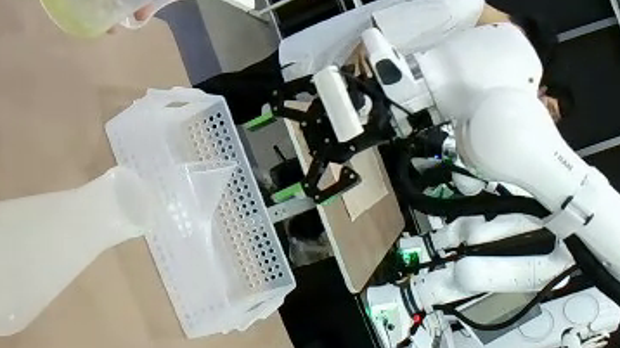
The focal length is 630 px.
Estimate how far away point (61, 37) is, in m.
0.607
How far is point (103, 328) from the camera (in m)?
0.549
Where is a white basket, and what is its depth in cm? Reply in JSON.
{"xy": [213, 241], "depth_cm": 83.1}
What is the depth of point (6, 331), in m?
0.415
